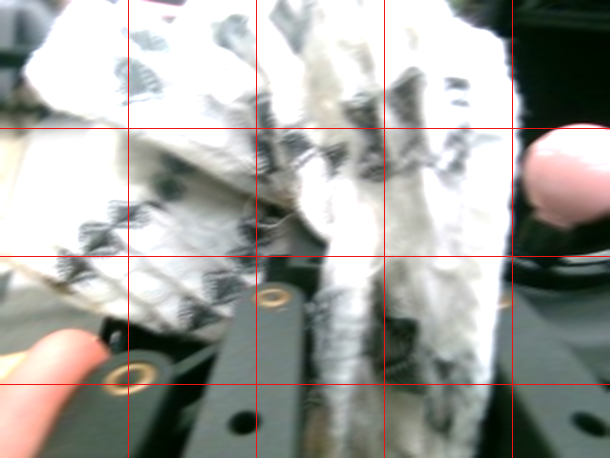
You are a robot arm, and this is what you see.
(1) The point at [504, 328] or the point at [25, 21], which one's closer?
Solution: point at [504, 328]
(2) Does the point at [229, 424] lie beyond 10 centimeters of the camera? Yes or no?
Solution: No
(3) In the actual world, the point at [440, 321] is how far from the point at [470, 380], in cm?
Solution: 0.9
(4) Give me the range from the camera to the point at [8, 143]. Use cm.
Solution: 250.0
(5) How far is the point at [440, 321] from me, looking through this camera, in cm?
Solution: 6.4
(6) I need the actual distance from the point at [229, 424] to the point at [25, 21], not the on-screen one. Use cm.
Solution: 348.0
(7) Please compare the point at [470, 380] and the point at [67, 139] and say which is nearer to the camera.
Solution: point at [470, 380]
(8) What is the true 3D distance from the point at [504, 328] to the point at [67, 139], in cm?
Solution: 309.4
